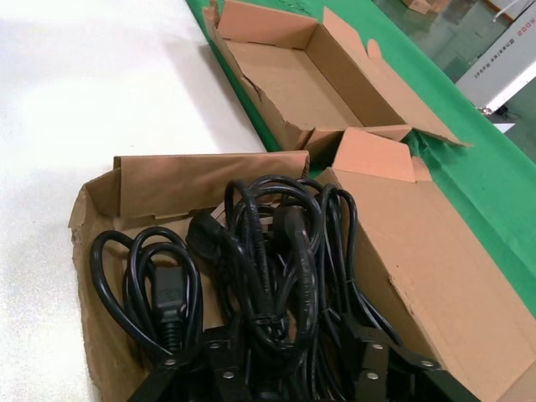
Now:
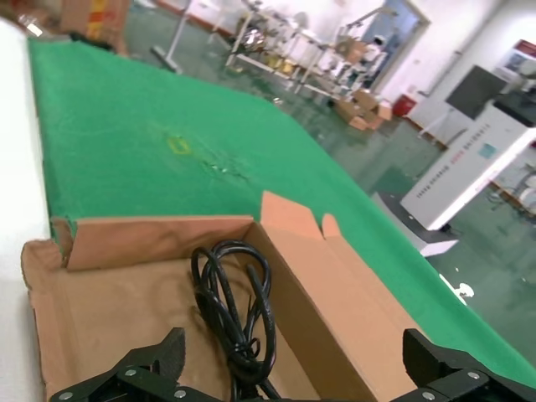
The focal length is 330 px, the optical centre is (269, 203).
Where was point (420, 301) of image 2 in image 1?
[441, 105]
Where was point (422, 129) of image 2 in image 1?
[499, 10]
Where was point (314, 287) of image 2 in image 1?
[358, 62]
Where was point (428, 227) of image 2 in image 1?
[484, 108]
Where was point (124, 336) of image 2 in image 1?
[250, 69]
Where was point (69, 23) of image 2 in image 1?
out of view
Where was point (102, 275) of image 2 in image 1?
[232, 44]
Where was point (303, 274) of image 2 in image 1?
[351, 54]
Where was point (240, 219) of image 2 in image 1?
[309, 19]
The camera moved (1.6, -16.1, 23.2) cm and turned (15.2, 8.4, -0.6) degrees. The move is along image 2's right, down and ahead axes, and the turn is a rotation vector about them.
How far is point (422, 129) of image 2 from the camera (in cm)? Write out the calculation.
Match in image 1: (499, 10)
Lens distortion: small
Corrected for the turn = (499, 10) rotated by (-15.2, -8.4, 0.6) degrees = (416, 126)
Parallax in x = 416 - 422 = -6 px, too small to triangulate
Depth: about 649.9 cm
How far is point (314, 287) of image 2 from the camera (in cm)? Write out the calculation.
Match in image 1: (358, 62)
Lens distortion: small
Corrected for the turn = (358, 62) rotated by (-15.2, -8.4, 0.6) degrees = (304, 160)
Parallax in y = 160 - 287 = -127 px
Pixels from centre = 160 - 203 = -43 px
Depth = (focal length * move down - pixels from centre * move ahead) / parallax = (330 * (-16.1) - (-43) * 23.2) / (-127) = (-5313 - (-997.6)) / (-127) = -4315.4 / (-127) = 34.0 cm
